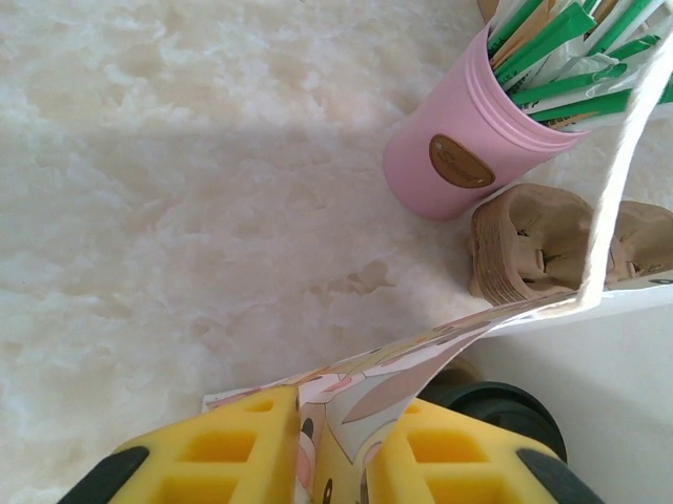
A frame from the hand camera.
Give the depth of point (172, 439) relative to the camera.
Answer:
6.7 centimeters
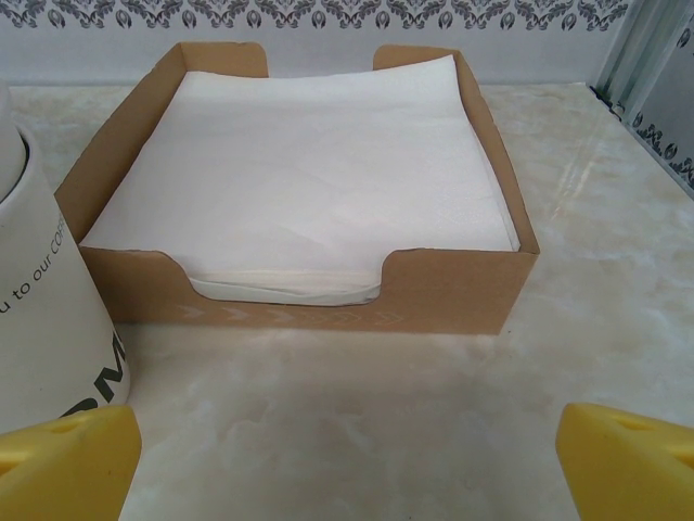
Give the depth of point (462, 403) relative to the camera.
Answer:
18.4 centimeters
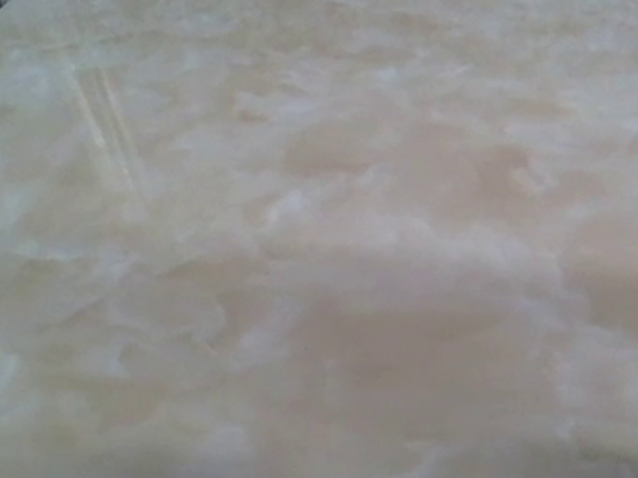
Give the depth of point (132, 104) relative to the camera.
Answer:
30.0 centimeters
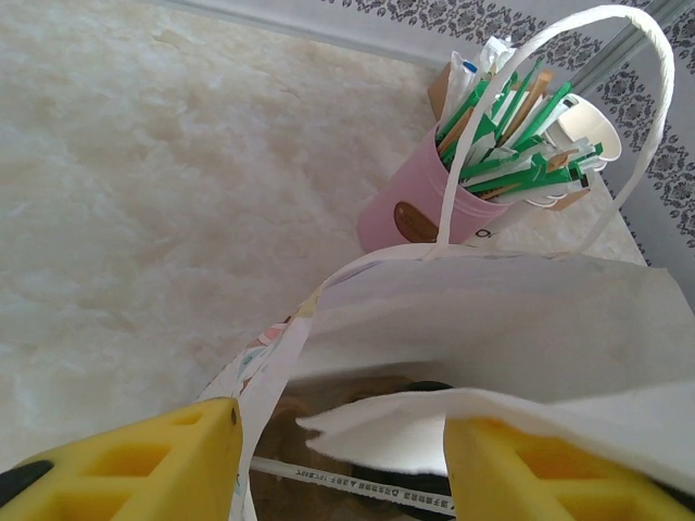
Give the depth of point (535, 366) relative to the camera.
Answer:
25.7 centimeters
